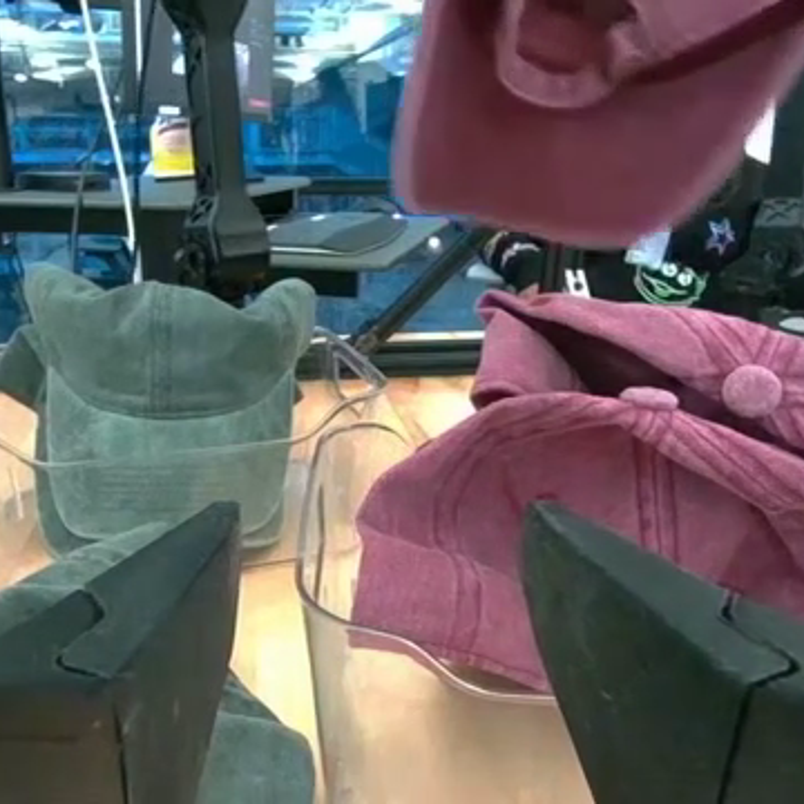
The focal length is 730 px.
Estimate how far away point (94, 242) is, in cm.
118.9
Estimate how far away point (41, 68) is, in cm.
268.8
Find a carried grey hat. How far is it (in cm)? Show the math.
Position in the image: (148, 369)
Edge pixels: (37, 409), (291, 422)
Apparent size = √((291 − 37)² + (422 − 409)²) = 254 px
Physical size ≈ 15.9 cm
Depth = focal length × physical size / apparent size = 730 × 15.9 / 254 = 45.7 cm
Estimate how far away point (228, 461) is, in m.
0.41
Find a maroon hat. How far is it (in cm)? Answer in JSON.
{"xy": [720, 436], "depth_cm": 23.0}
